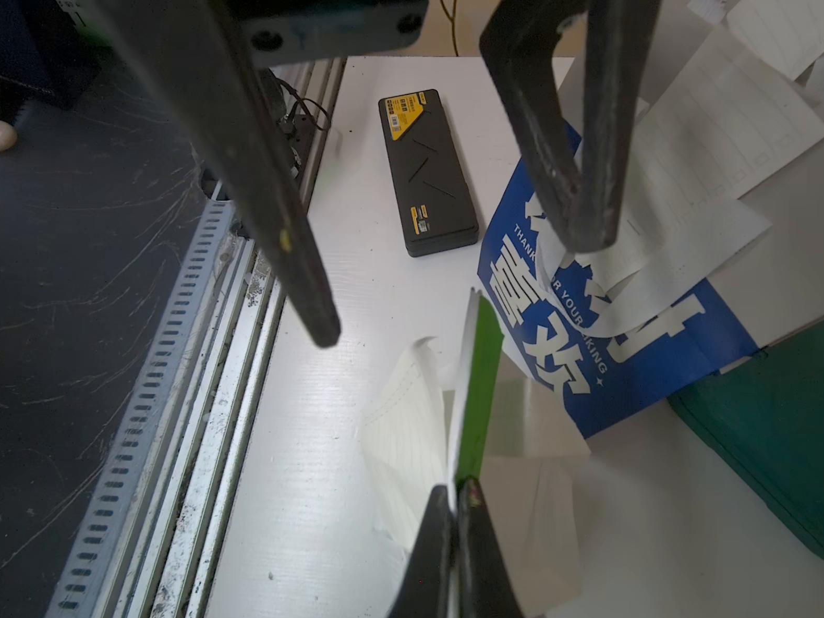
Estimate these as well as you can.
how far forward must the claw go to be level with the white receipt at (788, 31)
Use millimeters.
about 208 mm
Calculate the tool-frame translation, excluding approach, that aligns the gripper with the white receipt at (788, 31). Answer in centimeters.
21 cm to the right / 13 cm up
